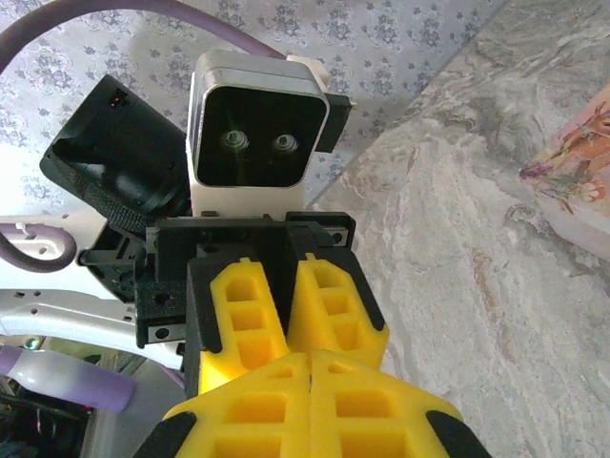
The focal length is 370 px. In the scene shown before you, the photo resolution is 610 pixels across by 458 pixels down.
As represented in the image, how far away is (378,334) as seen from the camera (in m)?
0.125

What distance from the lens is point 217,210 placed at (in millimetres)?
168

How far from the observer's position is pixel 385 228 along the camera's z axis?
1.668ft

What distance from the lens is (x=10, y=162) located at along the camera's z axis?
22.30 inches

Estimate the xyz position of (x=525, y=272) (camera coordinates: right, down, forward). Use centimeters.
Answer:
(20.5, 4.0, 34.6)

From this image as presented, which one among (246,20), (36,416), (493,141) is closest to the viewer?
(493,141)

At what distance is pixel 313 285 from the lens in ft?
0.438

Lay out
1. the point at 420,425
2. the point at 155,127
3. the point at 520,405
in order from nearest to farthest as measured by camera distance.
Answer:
1. the point at 420,425
2. the point at 155,127
3. the point at 520,405

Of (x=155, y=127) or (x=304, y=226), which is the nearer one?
(x=304, y=226)

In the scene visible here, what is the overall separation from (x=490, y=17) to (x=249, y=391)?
2.478 ft

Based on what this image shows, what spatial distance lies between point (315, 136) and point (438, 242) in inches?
13.10

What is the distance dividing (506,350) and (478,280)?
0.075m

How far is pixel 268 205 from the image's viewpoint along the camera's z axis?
0.172 m

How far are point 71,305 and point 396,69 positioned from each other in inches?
24.27

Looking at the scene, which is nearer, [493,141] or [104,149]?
[104,149]

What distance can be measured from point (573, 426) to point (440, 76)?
20.63 inches

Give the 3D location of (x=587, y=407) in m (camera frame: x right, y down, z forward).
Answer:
(0.202, 0.128, 0.265)

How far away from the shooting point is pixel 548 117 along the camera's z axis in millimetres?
421

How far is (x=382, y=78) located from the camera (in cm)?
66.8

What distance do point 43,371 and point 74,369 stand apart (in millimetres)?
49

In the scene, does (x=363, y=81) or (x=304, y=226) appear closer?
(x=304, y=226)

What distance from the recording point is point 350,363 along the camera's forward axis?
0.262ft

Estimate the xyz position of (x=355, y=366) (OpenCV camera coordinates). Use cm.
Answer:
(1.0, 2.9, 7.8)
